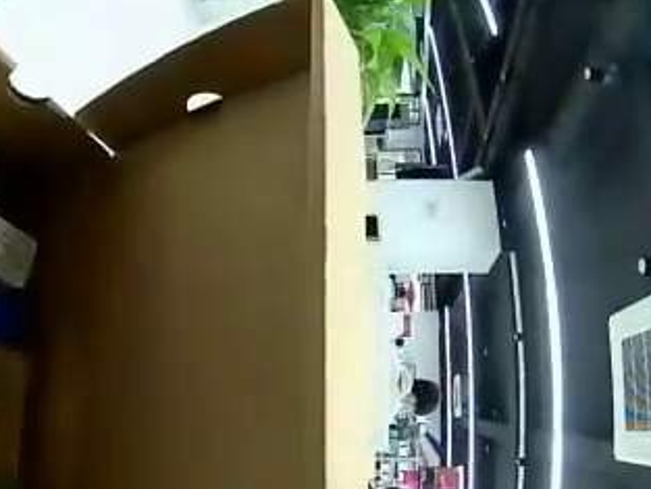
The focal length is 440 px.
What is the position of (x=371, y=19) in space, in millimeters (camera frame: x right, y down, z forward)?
(64, -321, 562)

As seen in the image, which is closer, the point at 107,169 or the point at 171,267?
the point at 171,267

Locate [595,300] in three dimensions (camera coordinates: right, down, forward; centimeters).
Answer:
(199.0, 31.6, 279.3)

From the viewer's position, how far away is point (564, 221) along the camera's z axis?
10.838 feet

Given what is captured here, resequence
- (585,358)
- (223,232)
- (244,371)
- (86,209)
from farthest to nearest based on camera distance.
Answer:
1. (585,358)
2. (86,209)
3. (223,232)
4. (244,371)

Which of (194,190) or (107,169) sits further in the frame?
(107,169)

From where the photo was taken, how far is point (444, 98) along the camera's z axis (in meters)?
5.661

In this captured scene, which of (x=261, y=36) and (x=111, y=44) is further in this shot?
(x=111, y=44)

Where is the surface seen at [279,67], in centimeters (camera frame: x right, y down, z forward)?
(-2.1, -8.5, 19.7)

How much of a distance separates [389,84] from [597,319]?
2925 millimetres

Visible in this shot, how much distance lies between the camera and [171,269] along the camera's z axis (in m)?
0.184

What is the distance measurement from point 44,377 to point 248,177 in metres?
0.148

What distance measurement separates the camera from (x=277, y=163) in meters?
0.183

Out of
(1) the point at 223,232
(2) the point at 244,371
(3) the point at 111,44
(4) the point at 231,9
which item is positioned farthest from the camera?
(4) the point at 231,9

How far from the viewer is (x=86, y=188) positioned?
23.0cm

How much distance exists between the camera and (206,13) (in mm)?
594

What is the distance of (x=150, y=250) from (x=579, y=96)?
371.3 centimetres

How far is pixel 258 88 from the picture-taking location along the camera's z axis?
0.677 feet

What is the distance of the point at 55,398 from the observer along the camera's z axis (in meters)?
0.183

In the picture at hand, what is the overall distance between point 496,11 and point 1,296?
16.805 ft

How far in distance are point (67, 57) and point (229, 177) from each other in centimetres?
25.6

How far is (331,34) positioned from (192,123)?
91mm

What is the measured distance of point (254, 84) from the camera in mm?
205
